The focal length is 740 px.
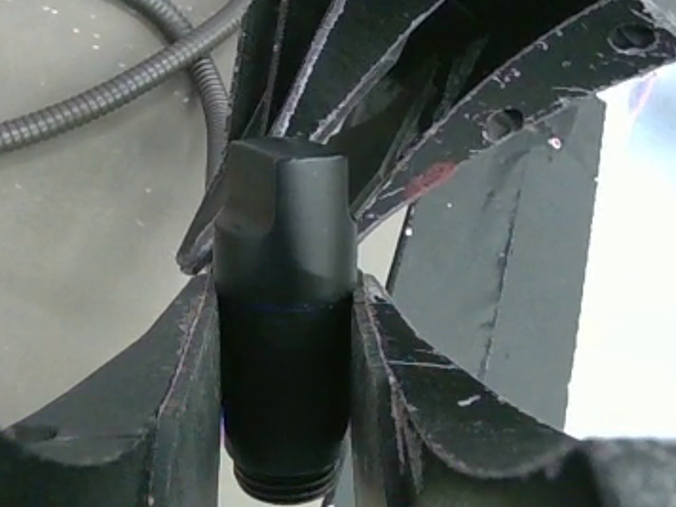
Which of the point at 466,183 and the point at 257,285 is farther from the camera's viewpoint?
the point at 466,183

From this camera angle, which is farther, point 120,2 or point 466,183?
point 466,183

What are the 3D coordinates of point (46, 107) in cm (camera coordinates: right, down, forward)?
(-13.9, -6.9, 34.0)

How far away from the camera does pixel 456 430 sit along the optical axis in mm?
77

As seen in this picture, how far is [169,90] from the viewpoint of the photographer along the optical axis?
0.37 m

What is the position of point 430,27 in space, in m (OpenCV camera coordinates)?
(0.022, -0.055, 0.180)

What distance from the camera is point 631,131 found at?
1.664ft

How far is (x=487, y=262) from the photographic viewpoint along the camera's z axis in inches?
16.56

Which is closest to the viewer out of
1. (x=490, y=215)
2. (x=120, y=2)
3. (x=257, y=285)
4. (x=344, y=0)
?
(x=257, y=285)

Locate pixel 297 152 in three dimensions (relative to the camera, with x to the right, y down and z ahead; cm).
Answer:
(-0.7, -1.6, 11.9)

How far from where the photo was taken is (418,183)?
0.18 metres

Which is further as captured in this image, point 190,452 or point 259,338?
point 259,338

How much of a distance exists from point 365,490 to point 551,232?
35.7 cm

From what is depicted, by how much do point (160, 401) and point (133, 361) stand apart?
0.049ft

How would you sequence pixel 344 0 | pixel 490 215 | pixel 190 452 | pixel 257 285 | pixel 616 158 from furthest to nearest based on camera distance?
pixel 616 158
pixel 490 215
pixel 344 0
pixel 257 285
pixel 190 452

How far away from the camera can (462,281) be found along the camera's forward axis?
1.345 feet

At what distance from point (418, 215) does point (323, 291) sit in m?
0.29

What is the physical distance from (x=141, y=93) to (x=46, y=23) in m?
0.06

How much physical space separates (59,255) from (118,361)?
0.24 metres

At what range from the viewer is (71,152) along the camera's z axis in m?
0.34

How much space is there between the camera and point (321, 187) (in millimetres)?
118

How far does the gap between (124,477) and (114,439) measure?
11 millimetres

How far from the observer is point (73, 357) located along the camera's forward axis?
313 mm
